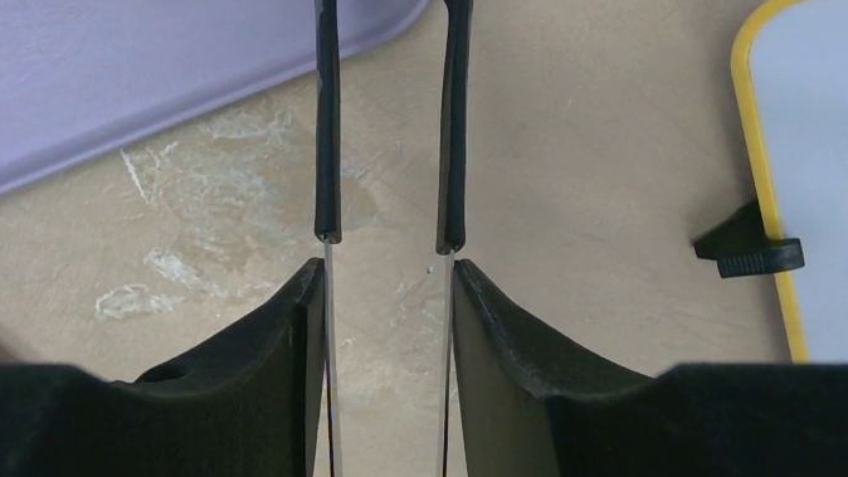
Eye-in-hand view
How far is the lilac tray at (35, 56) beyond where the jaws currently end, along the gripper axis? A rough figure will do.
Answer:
I'd say 7 cm.
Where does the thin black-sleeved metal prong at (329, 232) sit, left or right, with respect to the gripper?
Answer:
Left, no doubt.
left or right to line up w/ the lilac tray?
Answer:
Easy: left.
